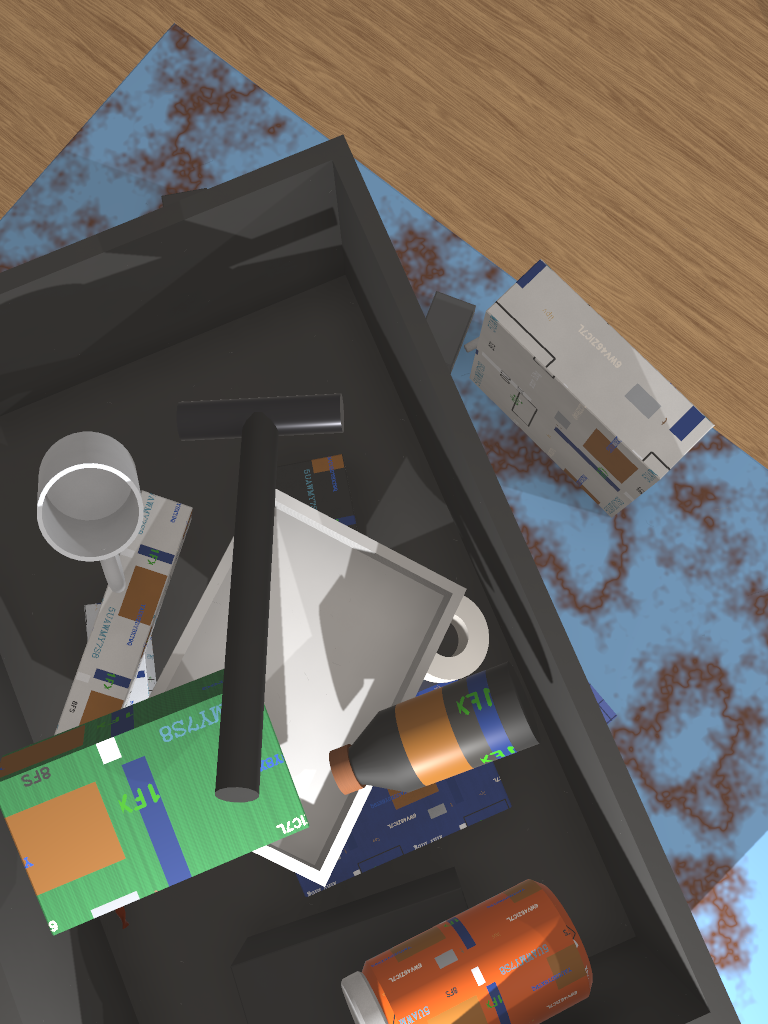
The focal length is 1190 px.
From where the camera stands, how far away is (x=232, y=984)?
90.8 cm

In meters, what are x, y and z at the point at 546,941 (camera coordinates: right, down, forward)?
(0.102, 0.270, 0.750)

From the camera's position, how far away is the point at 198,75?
1.021 m

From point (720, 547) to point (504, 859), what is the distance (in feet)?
0.986

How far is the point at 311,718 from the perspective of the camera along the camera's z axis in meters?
0.817

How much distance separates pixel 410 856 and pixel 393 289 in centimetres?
43.8

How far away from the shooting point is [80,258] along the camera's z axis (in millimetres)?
767

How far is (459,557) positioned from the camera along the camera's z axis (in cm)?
95.5

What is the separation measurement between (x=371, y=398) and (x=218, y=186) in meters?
0.253

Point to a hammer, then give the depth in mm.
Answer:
[251,561], 731 mm

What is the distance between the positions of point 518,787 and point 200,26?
1375mm

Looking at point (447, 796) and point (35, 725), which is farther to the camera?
point (35, 725)

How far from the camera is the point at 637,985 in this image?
798 millimetres

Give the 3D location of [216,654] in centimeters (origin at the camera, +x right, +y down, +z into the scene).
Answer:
(-11.4, 9.7, 81.1)

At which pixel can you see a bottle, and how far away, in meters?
[439, 734], 0.743 meters

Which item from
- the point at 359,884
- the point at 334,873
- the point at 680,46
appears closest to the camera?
the point at 334,873

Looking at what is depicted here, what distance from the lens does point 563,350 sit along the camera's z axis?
2.625ft

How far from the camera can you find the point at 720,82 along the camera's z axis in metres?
1.813

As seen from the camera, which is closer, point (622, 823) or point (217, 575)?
point (622, 823)
